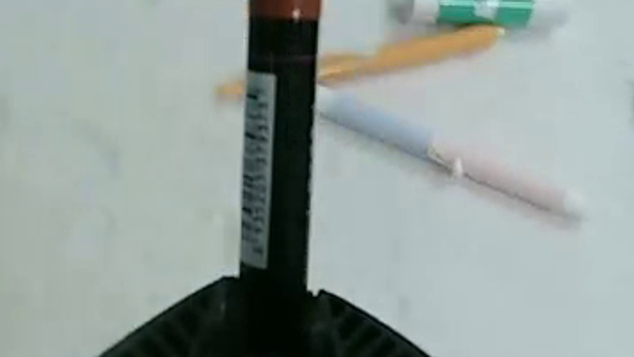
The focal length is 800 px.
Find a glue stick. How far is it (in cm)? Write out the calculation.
Pixel: (478, 2)
Edges: (387, 0), (564, 8)
Size in the image = √((564 − 387)² + (8 − 0)²) = 177 px
Actual size ≈ 8.7 cm
Depth = focal length × actual size / size in the image = 800 × 8.7 / 177 = 39.3 cm
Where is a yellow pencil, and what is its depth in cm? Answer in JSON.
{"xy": [389, 61], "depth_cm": 37.7}
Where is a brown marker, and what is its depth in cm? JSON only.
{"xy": [283, 20], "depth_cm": 10.9}
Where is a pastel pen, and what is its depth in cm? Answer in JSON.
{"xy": [450, 155], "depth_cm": 36.4}
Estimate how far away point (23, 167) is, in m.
0.336
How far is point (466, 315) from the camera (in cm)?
34.4
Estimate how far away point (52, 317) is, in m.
0.317
